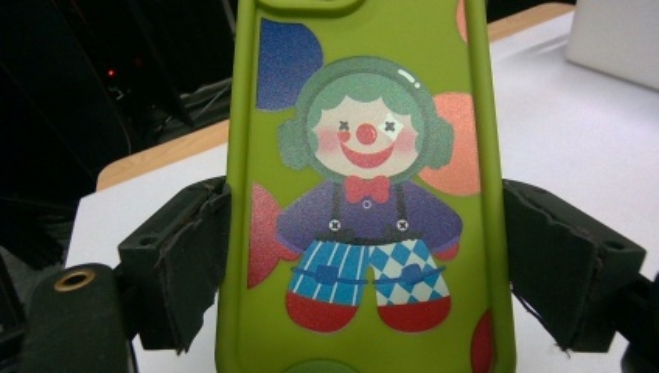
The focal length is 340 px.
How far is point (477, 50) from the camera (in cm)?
8.9
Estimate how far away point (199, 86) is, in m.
2.076
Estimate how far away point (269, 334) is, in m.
0.077
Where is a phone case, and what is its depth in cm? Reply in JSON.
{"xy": [367, 286], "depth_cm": 8.0}
